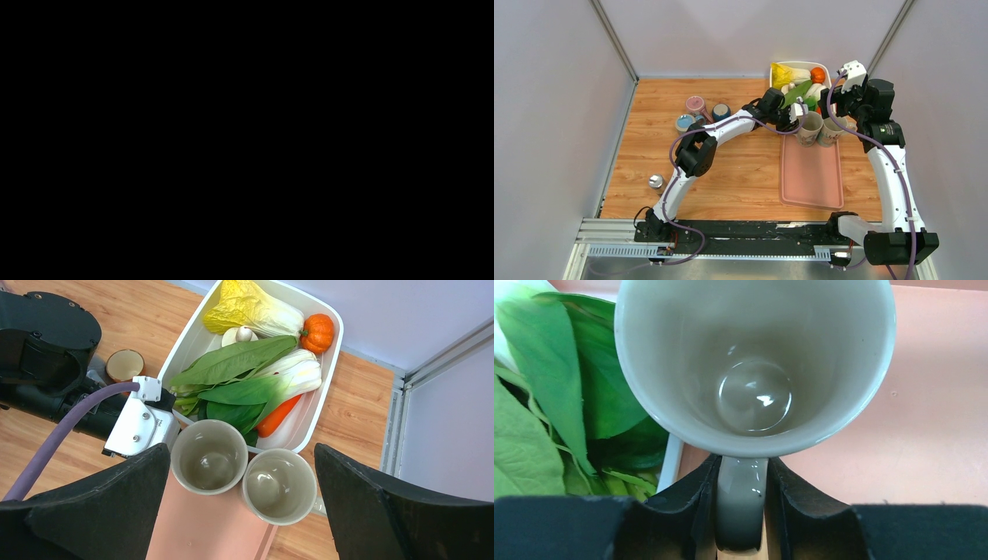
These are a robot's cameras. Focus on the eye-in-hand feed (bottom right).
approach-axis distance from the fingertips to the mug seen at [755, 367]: 6 cm
